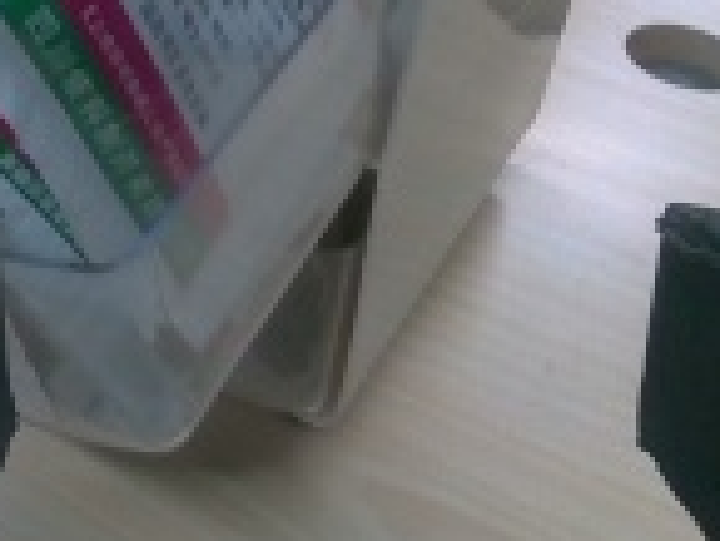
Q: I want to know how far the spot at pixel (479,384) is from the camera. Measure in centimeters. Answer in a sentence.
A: The z-distance from the camera to the spot at pixel (479,384) is 31.7 cm.
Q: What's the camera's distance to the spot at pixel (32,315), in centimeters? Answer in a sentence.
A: From where the picture was taken, the spot at pixel (32,315) is about 15.2 cm away.
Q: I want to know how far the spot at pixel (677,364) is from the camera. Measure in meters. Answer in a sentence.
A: Along the camera's viewing axis, the spot at pixel (677,364) is 0.100 m out.
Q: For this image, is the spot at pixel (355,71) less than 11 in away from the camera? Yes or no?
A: yes
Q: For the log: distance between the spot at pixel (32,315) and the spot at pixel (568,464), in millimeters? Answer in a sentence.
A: A string stretched from the spot at pixel (32,315) to the spot at pixel (568,464) would measure 187 mm.
